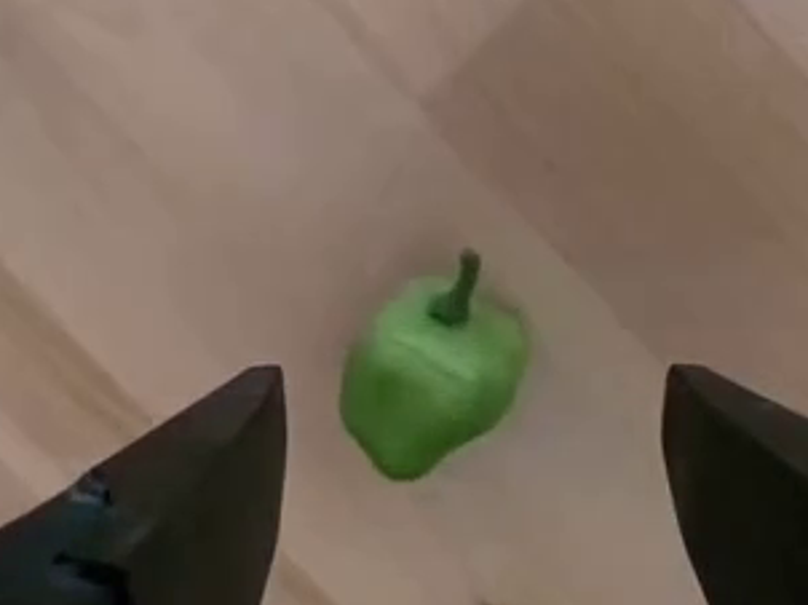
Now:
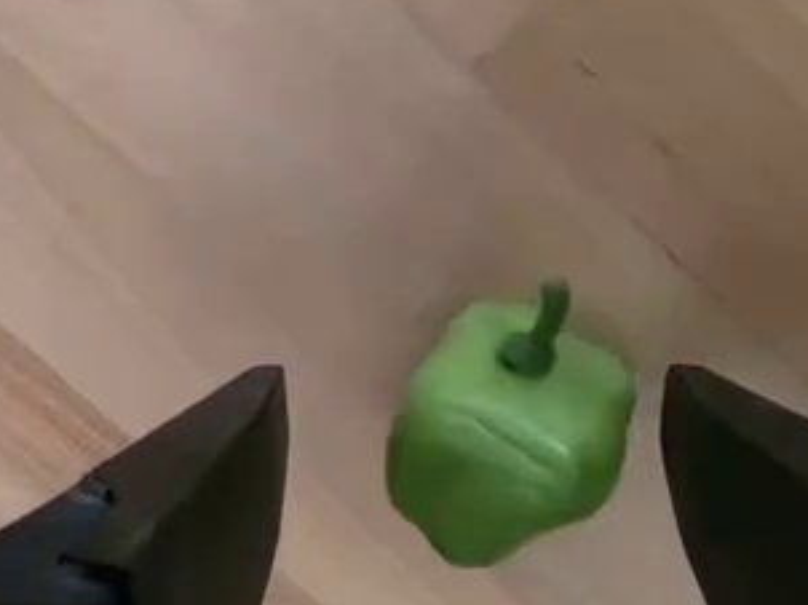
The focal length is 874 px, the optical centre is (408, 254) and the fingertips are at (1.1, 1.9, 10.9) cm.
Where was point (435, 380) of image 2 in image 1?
[380, 324]
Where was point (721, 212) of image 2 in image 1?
[592, 218]
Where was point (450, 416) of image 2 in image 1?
[391, 348]
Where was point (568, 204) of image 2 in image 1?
[482, 205]
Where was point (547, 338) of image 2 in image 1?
[464, 295]
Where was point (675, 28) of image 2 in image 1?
[561, 84]
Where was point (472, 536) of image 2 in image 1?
[403, 450]
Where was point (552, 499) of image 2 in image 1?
[465, 414]
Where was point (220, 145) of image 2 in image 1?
[226, 152]
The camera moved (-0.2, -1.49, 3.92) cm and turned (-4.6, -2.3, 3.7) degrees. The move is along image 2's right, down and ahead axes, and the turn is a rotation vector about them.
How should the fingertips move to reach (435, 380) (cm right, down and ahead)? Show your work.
Same point in image 1: (380, 324)
Lens distortion: small
With the camera's turn undone = (380, 324) rotated by (4.6, 2.3, -3.7) degrees = (417, 254)
Parallax in y = 254 - 380 = -126 px
Pixels from centre = 254 - 254 = 0 px
Depth = (focal length * move down - pixels from centre * move ahead) / parallax = (874 * (-1.49) - 0 * 3.92) / (-126) = (-1302.26 - 0) / (-126) = -1302.26 / (-126) = 10.3 cm
Right of the camera = (x - centre x) * depth / focal length = (435 - 408) * 10.3 / 874 = 0.3 cm
Down from the camera = (y - centre y) * depth / focal length = (380 - 254) * 10.3 / 874 = 1.5 cm
From the fingertips = (right, down, depth) - fingertips = (0.3, 1.5, 10.3) - (1.1, 1.9, 10.9) = (-0.8, -0.4, -0.6) cm
Between the fingers? yes
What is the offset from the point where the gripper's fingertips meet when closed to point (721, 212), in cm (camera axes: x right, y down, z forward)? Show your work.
Same point in image 1: (592, 218)
Lens distortion: small
With the camera's turn undone = (592, 218) rotated by (4.6, 2.3, -3.7) degrees = (625, 134)
Parallax in x = 625 - 721 = -96 px
Pixels from centre = 625 - 408 = 217 px
Depth = (focal length * move right - pixels from centre * move ahead) / parallax = (874 * (-0.2) - 217 * 3.92) / (-96) = (-174.8 - 850.64) / (-96) = -1025.44 / (-96) = 10.7 cm
Right of the camera = (x - centre x) * depth / focal length = (721 - 408) * 10.7 / 874 = 3.8 cm
Down from the camera = (y - centre y) * depth / focal length = (212 - 254) * 10.7 / 874 = -0.5 cm
From the fingertips = (right, down, depth) - fingertips = (3.8, -0.5, 10.7) - (1.1, 1.9, 10.9) = (2.7, -2.4, -0.2) cm
Between the fingers? no
